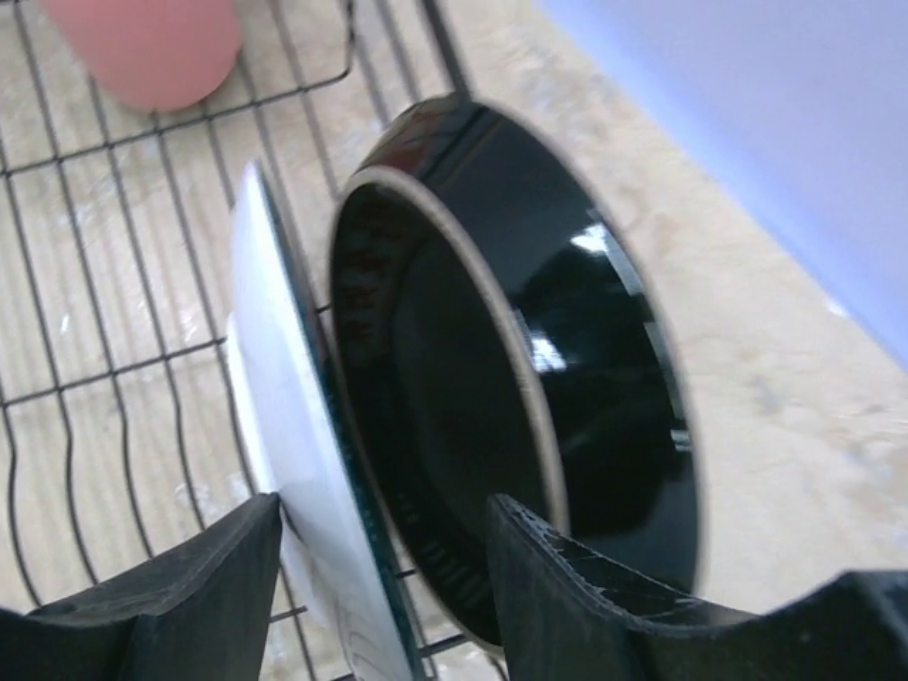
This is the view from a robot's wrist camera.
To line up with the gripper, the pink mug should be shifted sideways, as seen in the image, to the right.
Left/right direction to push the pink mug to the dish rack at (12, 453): left.
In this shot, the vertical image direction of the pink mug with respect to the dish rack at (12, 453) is up.
